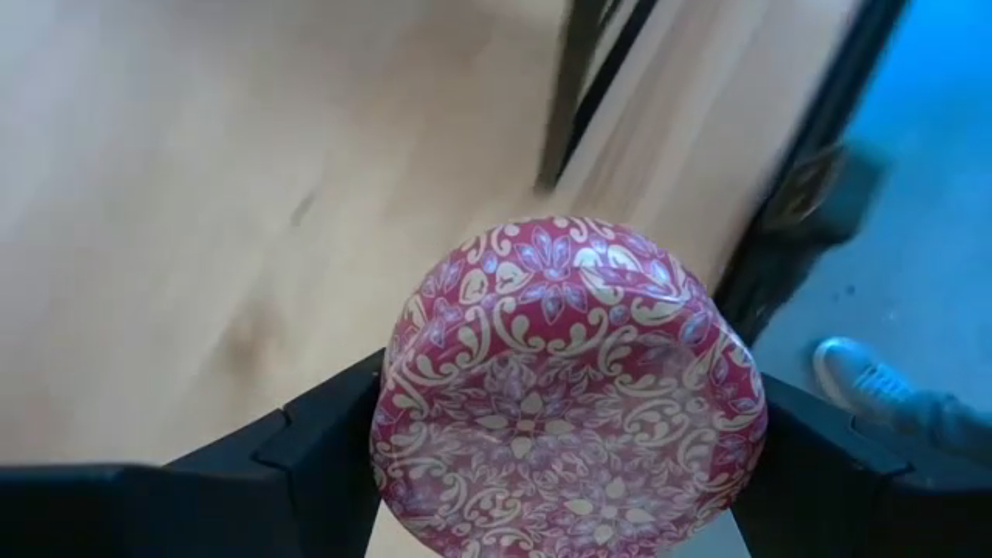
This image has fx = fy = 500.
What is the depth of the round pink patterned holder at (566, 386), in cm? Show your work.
Physical span ≈ 5.4 cm
Edge pixels: (382, 387), (763, 387)
Apparent span = 763 - 382 = 381 px
Distance = focal length * physical span / apparent span = 500 * 5.4 / 381 = 7.1 cm
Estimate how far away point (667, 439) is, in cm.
7.2
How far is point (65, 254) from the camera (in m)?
0.290
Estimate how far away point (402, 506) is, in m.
0.076
